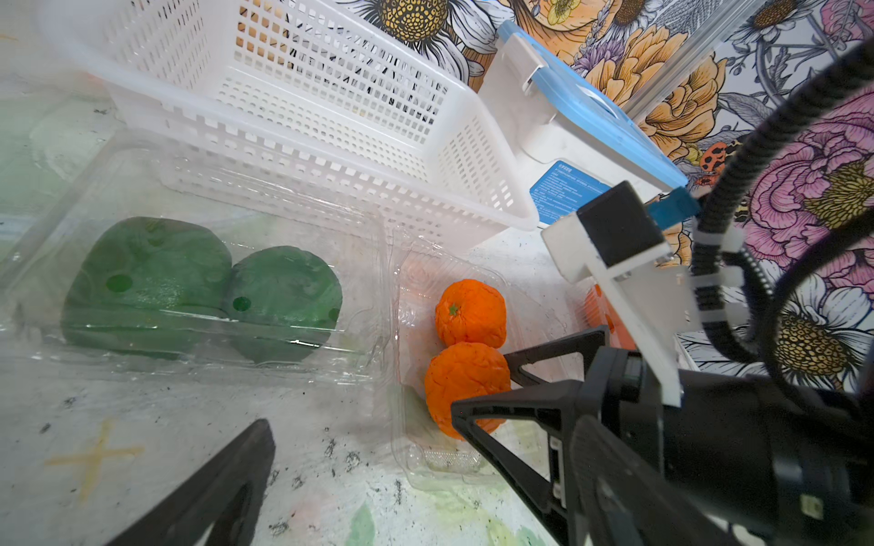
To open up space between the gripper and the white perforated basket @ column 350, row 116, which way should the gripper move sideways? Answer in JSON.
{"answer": "right"}
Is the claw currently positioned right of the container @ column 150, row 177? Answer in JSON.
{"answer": true}
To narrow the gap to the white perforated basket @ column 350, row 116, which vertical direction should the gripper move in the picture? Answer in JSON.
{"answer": "up"}
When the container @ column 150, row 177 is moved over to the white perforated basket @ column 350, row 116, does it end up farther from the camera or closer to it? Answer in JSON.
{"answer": "farther"}
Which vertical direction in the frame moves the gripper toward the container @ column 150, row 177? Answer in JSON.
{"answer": "up"}
